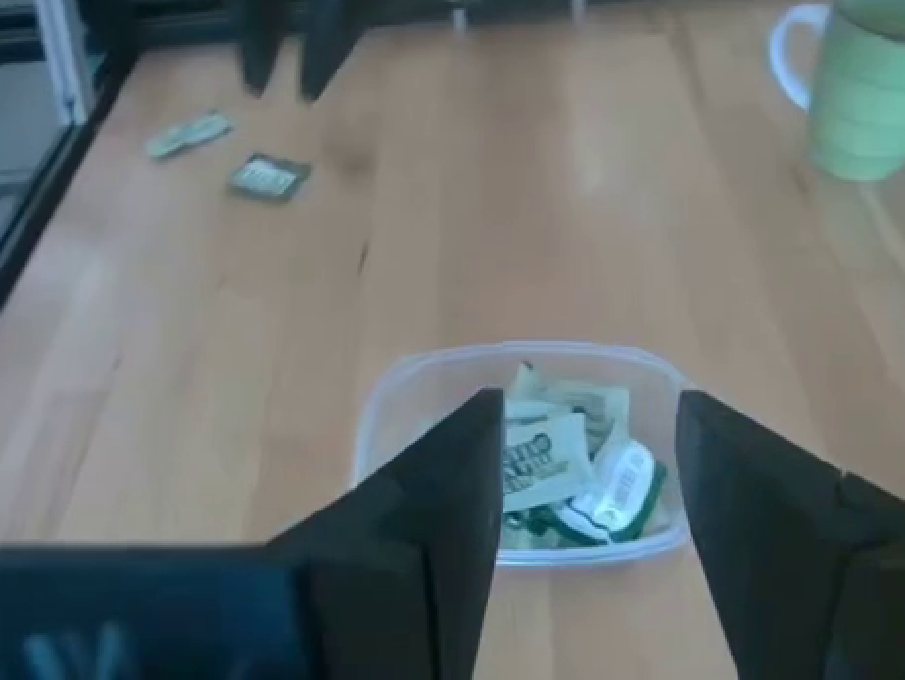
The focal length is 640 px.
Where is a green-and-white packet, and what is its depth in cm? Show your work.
Pixel: (549, 475)
Edge pixels: (535, 423), (550, 500)
Size in pixels = √((550 - 535)² + (500 - 423)²) = 78 px
Physical size ≈ 3.3 cm
Depth = focal length × physical size / size in pixels = 640 × 3.3 / 78 = 27.1 cm
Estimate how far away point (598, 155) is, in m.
0.448
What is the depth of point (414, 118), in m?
0.486
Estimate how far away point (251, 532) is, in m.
0.297
